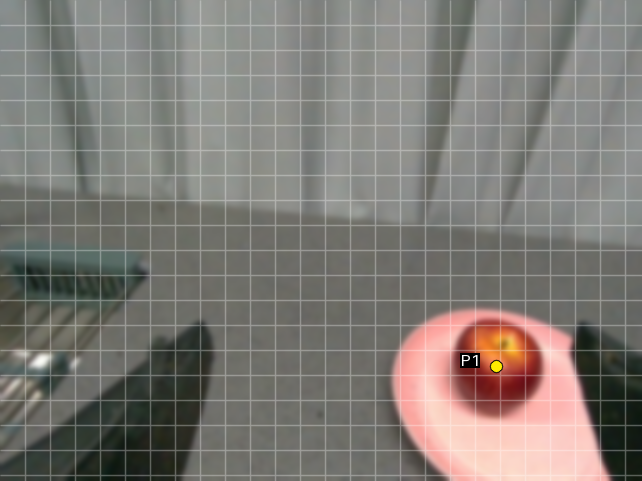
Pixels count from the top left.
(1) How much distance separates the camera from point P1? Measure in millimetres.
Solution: around 373 millimetres
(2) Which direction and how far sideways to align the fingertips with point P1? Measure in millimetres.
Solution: right: 118 millimetres
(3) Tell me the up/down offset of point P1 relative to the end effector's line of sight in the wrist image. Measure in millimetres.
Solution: down: 202 millimetres
